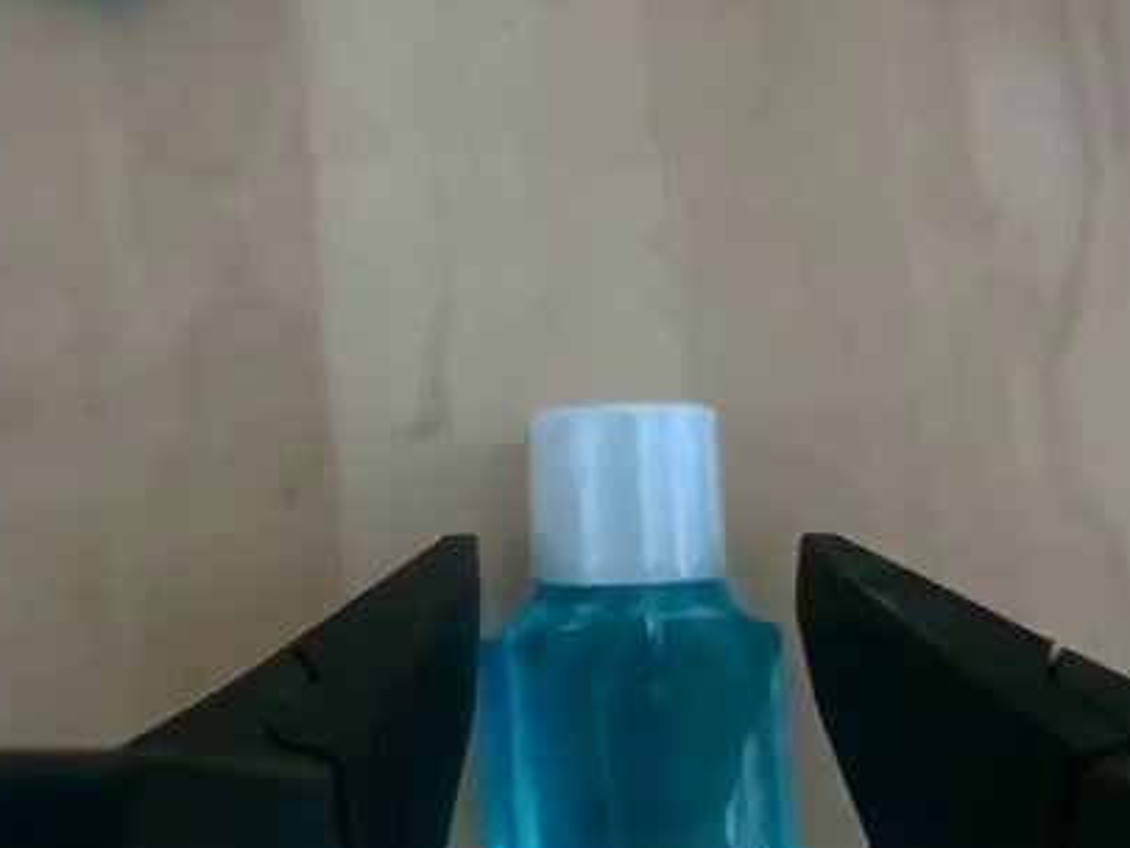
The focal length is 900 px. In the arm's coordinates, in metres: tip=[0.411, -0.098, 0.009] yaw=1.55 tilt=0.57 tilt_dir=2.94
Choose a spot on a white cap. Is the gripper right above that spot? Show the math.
White cap: pixel (626, 497)
Going straight down, the gripper lands at: (639, 567)
Gap right in the image ≈ -0.004 m
Gap up in the image ≈ 0.006 m
Image right, in the arm's axes = (cos(yaw), sin(yaw)) = (cos(1.55), sin(1.55)) = (0.021, 1.000)
Image up, in the arm's axes = (-sin(yaw), cos(yaw)) = (-1.000, 0.021)
Move = gap right × image right + gap up × image up = -0.004 × (0.021, 1.000) + 0.006 × (-1.000, 0.021) = (-0.006, -0.004) m
New position = tip + move = (0.411, -0.098) + (-0.006, -0.004) = (0.405, -0.102) m
Distance to move = √((-0.006)² + (-0.004)²) = 0.007 m
Lined up (within 0.02 m)? 0.007 < 0.02, so yes
